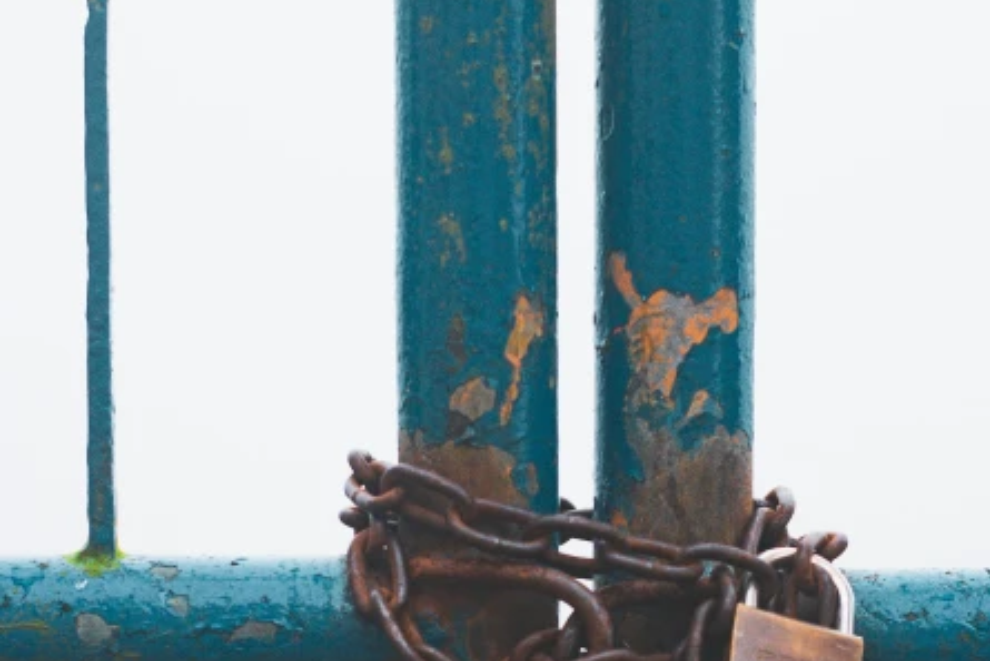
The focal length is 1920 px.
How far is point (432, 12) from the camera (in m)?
0.617
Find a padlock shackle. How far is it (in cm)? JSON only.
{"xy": [826, 570], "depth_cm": 59.2}
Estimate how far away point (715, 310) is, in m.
0.626
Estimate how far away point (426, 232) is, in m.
0.620
